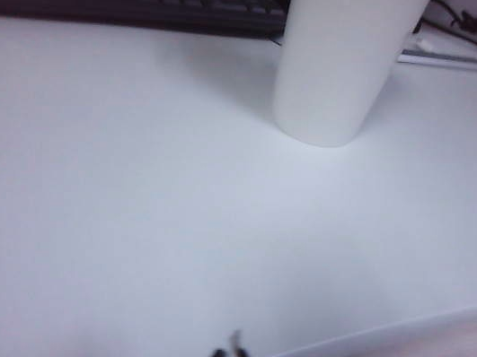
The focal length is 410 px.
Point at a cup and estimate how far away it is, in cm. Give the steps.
Position in the image: (337, 65)
Edge pixels: (281, 46), (391, 67)
Apparent span = √((391 − 281)² + (67 − 46)²) = 112 px
Physical span ≈ 7.4 cm
Depth = focal length × physical span ÷ apparent span = 410 × 7.4 ÷ 112 = 27.1 cm
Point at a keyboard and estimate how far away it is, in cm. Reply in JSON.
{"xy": [158, 2], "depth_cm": 34.4}
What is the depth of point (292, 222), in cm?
22.9
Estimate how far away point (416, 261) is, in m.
0.23
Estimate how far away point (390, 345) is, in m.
0.18
